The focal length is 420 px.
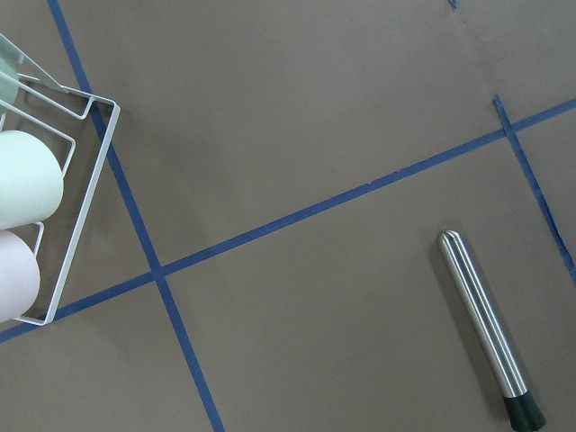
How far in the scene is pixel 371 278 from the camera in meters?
0.430

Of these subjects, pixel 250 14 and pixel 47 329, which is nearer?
pixel 47 329

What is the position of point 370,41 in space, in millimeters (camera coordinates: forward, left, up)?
(452, -88, 191)

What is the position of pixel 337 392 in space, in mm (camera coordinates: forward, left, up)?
(418, -48, -174)

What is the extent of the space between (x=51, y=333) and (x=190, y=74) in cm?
29.3

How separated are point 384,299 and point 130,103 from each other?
0.329 meters

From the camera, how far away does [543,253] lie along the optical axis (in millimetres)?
443

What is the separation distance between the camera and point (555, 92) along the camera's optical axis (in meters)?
0.460

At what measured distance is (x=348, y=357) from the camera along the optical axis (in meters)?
0.422

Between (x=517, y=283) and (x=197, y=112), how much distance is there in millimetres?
379

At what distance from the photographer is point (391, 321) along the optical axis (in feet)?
1.402

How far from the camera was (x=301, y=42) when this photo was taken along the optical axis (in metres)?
0.447

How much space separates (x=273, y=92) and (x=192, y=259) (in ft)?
0.633

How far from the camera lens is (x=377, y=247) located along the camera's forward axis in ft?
1.421

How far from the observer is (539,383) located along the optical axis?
431mm

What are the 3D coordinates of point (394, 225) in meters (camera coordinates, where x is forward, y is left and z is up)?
(0.436, -0.111, -0.007)

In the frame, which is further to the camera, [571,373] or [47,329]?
[571,373]

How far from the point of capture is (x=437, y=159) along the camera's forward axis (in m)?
0.445

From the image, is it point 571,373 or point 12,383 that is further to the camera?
point 571,373

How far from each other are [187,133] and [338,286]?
8.69 inches

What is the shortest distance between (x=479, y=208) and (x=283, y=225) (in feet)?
0.681
